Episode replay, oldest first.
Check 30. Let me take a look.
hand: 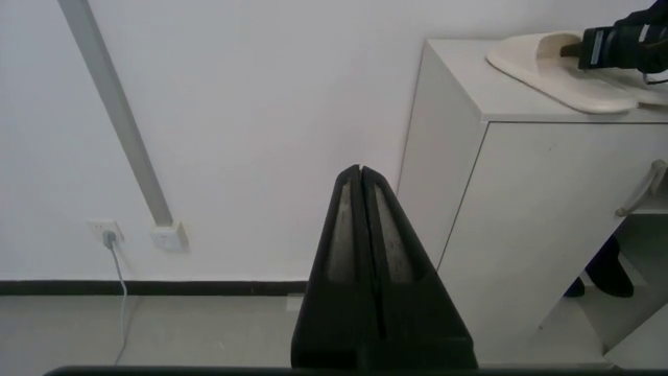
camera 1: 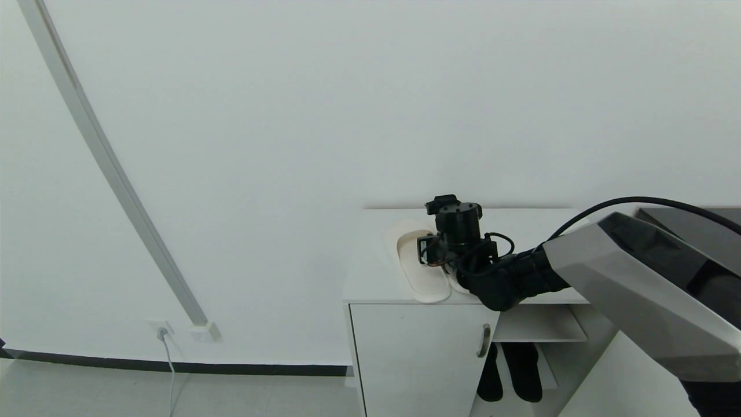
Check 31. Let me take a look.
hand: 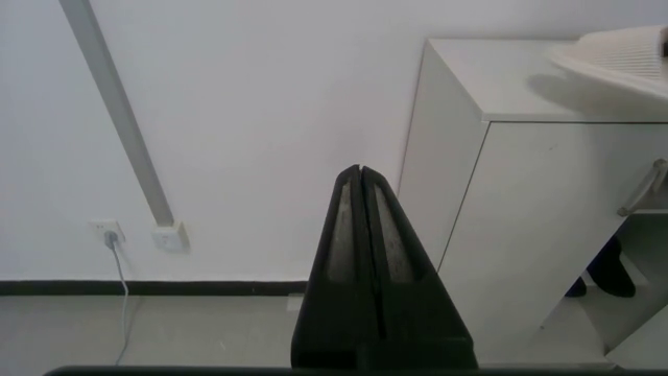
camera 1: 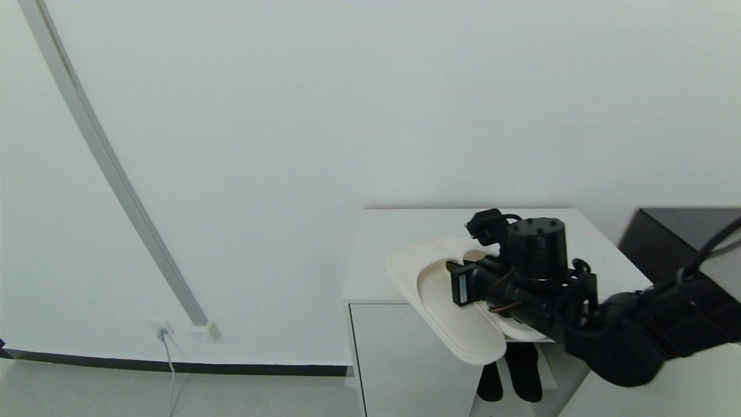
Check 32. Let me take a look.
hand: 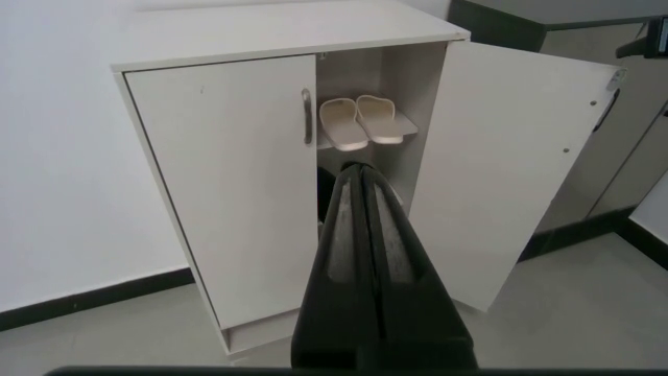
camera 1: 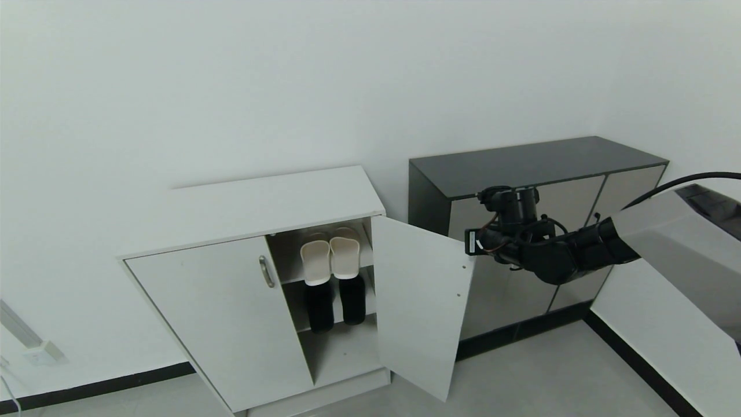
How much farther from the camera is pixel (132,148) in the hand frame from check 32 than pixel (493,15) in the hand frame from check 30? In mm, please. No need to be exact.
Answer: 171 mm.
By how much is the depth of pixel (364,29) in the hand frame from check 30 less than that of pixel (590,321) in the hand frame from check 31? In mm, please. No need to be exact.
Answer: 270 mm.
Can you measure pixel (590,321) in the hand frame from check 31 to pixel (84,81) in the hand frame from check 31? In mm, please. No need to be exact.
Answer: 1166 mm.
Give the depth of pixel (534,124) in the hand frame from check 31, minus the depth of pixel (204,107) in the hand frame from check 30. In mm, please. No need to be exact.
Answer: -274 mm.
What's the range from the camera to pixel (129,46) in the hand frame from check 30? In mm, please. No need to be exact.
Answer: 547 mm.
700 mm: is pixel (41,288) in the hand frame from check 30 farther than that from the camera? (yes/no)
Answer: Yes.
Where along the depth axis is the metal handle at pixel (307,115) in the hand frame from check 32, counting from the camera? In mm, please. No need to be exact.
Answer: 485 mm.
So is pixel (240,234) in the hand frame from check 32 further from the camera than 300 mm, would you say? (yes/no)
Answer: Yes.
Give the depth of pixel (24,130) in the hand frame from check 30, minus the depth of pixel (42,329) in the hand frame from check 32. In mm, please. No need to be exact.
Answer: -231 mm.
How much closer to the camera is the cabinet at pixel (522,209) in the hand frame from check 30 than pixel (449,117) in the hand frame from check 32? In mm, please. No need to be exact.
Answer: 161 mm.
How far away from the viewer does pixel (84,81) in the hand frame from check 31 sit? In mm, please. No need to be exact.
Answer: 581 mm.
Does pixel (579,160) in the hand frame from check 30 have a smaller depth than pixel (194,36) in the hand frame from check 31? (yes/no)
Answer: Yes.
